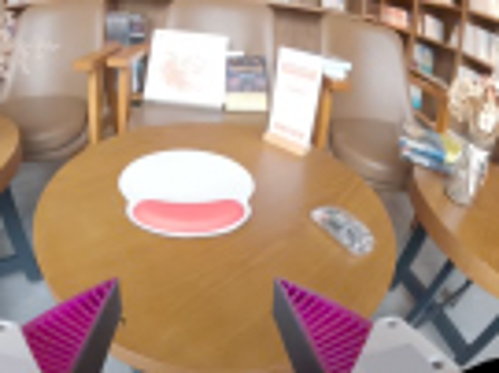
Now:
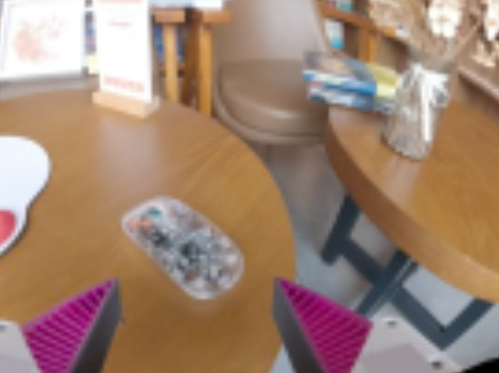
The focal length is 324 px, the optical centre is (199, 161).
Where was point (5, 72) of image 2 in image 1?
[153, 93]
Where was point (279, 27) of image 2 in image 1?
[376, 92]
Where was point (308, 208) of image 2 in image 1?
hidden
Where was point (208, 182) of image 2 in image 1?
[350, 201]
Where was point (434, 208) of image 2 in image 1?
[469, 234]
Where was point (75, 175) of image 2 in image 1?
[271, 186]
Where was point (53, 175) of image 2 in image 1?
[256, 184]
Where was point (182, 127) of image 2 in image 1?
[328, 166]
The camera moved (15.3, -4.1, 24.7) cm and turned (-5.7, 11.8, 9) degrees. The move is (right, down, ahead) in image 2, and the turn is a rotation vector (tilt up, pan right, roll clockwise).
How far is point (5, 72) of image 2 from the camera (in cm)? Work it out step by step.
Same point in image 1: (153, 93)
Lens distortion: too large to triangulate
Depth ~ 85.9 cm
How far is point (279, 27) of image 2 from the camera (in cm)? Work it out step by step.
Same point in image 1: (376, 92)
Lens distortion: too large to triangulate
Depth ~ 106.4 cm
